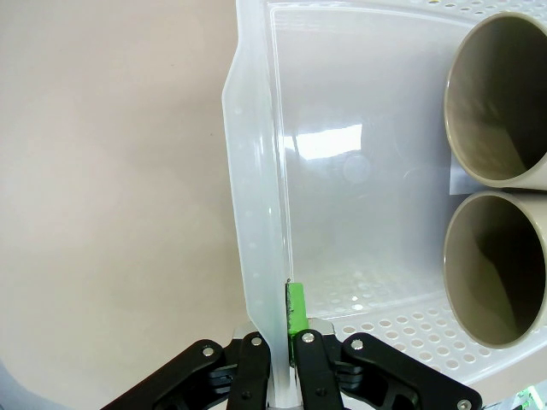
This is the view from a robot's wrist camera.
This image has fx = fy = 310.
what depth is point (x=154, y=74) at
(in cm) 17.7 cm
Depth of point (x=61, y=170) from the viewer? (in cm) 19.9 cm
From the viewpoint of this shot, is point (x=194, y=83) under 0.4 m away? yes
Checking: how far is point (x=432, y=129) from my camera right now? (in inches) 6.7 in
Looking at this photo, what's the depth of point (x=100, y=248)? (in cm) 21.4 cm
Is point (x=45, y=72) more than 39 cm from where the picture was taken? no
